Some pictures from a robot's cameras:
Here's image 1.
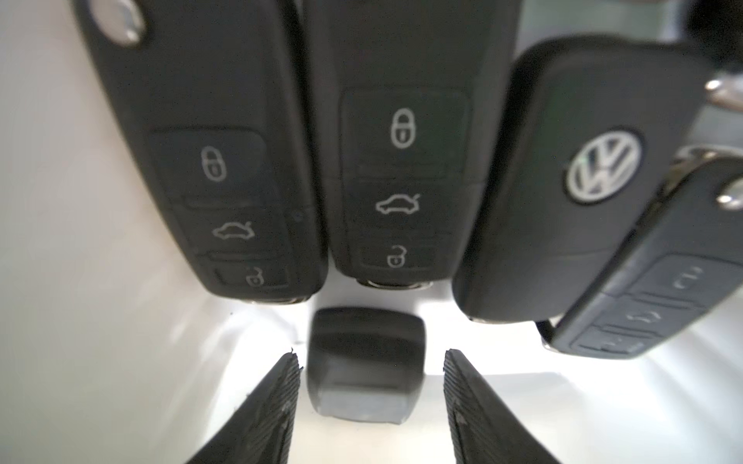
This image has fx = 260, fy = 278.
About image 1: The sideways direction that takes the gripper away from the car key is left.
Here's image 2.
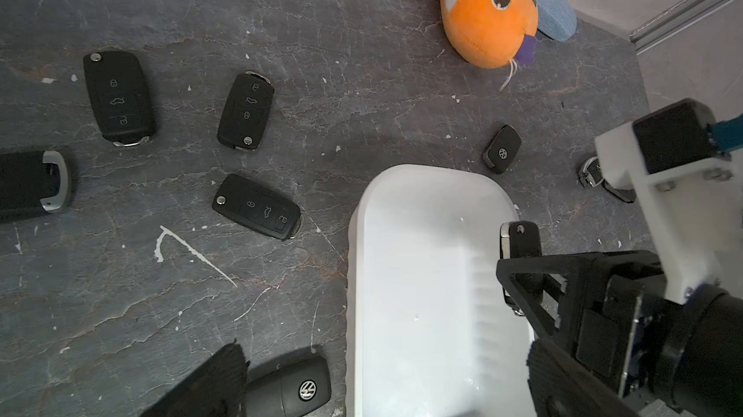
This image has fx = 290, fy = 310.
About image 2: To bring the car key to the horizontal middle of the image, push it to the right.
